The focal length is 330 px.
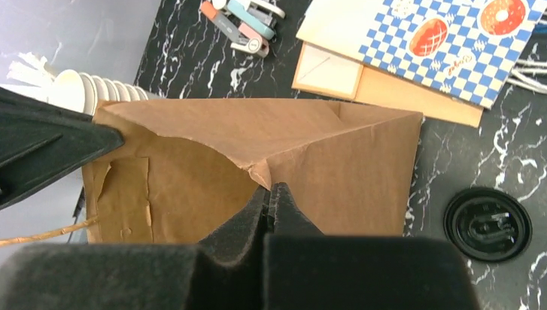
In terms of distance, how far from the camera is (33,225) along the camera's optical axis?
726mm

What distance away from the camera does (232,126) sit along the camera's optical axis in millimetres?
238

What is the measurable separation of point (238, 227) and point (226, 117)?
0.535 ft

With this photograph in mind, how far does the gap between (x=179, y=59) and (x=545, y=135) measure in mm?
601

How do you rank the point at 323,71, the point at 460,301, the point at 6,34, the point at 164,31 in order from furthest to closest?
the point at 164,31, the point at 6,34, the point at 323,71, the point at 460,301

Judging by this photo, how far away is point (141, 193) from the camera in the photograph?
0.807 feet

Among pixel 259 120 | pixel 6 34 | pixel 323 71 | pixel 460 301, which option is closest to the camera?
pixel 460 301

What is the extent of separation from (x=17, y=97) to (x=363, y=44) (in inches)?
14.84

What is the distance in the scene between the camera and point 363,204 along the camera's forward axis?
248 millimetres

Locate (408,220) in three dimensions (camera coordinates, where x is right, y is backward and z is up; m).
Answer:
(0.179, -0.426, -0.087)

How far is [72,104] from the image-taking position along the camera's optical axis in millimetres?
448

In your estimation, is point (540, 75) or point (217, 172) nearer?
point (217, 172)

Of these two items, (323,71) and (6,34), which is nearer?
(323,71)

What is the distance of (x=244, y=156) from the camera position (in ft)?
0.504

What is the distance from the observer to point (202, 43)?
2.038 feet

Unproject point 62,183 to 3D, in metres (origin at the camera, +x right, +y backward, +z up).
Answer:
(-0.463, -0.736, -0.064)

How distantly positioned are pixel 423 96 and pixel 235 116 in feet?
0.928

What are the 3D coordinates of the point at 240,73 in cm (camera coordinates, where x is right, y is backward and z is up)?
(-5.7, -57.3, 14.3)

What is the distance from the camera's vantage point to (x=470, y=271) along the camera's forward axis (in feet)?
1.268

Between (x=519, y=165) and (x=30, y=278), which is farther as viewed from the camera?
(x=519, y=165)

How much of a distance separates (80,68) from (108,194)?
53.3 cm

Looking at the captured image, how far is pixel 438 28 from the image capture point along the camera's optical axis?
1.284 ft

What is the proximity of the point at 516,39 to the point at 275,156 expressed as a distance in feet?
1.170
